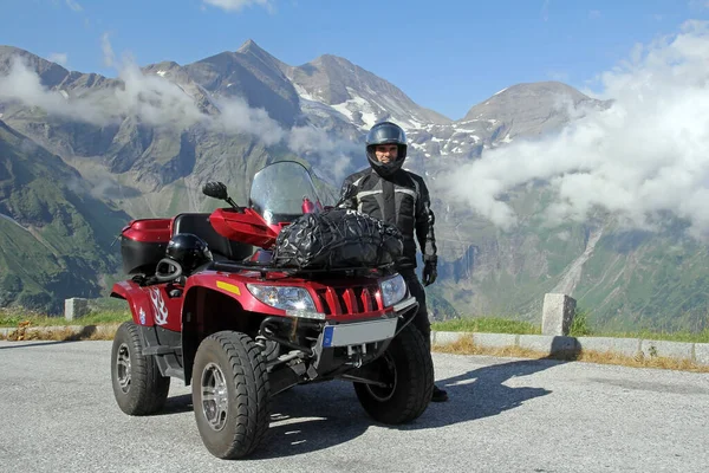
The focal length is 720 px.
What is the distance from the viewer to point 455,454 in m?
4.58

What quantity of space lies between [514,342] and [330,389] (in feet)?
10.7

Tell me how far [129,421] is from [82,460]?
122 cm

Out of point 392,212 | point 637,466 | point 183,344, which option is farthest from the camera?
point 392,212

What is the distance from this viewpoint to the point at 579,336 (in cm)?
952

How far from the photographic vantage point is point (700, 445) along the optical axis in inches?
187

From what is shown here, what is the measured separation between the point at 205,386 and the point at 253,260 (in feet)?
3.32

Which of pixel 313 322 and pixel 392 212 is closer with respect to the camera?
pixel 313 322

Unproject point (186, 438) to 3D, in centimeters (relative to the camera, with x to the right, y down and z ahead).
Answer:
(-123, 147, 529)

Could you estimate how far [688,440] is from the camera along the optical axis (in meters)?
4.86

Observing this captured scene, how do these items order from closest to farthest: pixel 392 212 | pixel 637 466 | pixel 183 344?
pixel 637 466 → pixel 183 344 → pixel 392 212

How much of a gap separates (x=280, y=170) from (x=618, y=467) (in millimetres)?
3432

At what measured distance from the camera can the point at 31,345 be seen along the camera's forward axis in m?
12.4

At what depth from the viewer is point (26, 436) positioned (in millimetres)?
5336

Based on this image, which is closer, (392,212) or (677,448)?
(677,448)

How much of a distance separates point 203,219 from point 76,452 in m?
2.58

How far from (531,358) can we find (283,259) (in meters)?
4.97

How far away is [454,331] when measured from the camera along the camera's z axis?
10.5 metres

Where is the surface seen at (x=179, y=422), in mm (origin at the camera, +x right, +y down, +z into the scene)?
(-1412, 1497, 5832)

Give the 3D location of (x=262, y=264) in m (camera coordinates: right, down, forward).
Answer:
(-0.67, 0.20, 5.29)

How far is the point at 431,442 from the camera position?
16.1 ft

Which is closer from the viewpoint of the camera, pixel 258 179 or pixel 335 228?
pixel 335 228

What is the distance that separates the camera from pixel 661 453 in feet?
14.9
